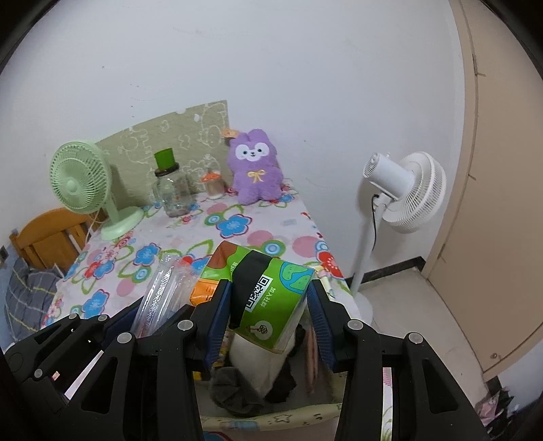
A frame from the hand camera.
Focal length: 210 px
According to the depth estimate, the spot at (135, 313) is 11cm from the camera.
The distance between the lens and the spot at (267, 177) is 53cm.
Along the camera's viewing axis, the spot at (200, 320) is 8cm out.
